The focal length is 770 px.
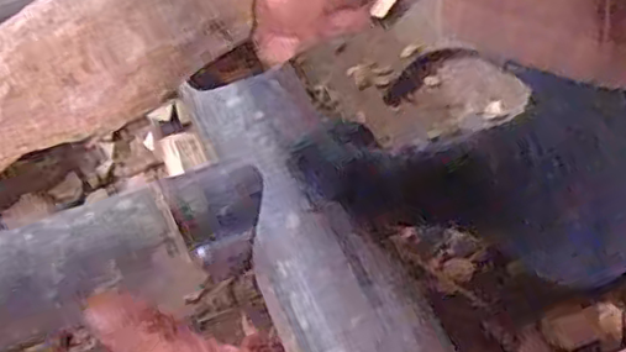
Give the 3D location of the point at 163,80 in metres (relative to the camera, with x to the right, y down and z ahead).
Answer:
(-0.053, -0.034, 0.266)

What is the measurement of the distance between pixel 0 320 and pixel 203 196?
5.14 inches

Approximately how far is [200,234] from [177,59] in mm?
190

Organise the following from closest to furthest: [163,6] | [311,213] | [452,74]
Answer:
[163,6] → [311,213] → [452,74]

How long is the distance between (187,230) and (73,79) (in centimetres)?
19.6

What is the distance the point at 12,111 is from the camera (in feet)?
0.819

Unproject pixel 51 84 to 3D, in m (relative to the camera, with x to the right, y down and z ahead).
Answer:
(-0.088, -0.031, 0.251)

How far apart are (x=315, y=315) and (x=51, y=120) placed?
190 millimetres

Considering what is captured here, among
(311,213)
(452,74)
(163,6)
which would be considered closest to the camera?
(163,6)

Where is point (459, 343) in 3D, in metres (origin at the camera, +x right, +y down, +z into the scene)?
(0.091, 0.105, 0.489)

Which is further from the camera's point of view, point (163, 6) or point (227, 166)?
point (227, 166)

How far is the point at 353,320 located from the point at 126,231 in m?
0.138

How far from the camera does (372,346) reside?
0.383 meters

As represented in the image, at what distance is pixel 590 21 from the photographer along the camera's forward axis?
0.434 meters

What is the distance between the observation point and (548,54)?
0.456m

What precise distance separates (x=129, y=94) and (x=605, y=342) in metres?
0.348

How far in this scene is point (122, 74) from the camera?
0.844 ft

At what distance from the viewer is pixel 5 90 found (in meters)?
0.250

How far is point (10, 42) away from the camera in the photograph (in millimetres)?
252

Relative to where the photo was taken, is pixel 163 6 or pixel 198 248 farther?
pixel 198 248

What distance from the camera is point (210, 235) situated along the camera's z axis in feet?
1.448

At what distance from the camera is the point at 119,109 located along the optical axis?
263 millimetres

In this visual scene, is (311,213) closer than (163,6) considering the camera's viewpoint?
No
